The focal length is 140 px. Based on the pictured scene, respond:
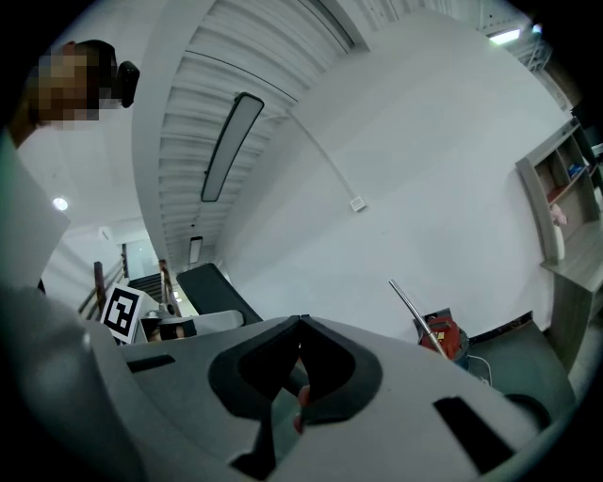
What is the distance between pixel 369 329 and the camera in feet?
3.39

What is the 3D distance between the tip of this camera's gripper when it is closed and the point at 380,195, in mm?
997

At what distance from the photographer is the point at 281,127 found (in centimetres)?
129.3

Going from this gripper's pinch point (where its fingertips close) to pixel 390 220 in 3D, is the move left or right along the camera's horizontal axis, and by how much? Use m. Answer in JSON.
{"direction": "right", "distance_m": 0.606}

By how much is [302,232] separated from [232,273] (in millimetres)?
2079

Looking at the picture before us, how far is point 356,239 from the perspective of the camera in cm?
102.0

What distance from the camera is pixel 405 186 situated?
74.2 cm

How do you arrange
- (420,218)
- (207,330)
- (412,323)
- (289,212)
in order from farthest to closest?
(289,212), (412,323), (420,218), (207,330)

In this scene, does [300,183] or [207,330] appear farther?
[300,183]

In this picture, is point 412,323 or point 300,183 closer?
point 412,323

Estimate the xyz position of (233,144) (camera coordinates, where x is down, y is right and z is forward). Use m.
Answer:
(-0.794, -0.549, 0.964)

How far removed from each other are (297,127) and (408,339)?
6.946 ft

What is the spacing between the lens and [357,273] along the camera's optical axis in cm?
105.4

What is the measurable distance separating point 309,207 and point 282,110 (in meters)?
1.10

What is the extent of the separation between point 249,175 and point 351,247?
1.63 meters

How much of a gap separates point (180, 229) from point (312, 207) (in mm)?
2265

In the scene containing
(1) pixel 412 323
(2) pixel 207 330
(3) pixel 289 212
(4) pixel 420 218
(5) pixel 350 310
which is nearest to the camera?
(2) pixel 207 330

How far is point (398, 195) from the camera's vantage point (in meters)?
0.78

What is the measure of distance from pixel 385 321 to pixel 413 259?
1.794 feet

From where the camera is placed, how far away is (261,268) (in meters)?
1.92

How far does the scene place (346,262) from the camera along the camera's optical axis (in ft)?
3.62

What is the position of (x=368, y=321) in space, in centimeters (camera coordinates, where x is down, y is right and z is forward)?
(67.7, 57.7, 103.4)

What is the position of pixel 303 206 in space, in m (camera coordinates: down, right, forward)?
(-0.322, 0.032, 1.288)

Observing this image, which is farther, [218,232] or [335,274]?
[218,232]

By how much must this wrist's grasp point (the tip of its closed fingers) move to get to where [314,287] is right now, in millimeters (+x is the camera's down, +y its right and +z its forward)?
(408, 144, 1257)

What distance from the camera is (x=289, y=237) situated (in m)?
1.47

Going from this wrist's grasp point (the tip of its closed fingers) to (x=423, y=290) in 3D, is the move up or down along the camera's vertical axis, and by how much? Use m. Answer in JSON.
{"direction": "down", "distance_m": 0.278}
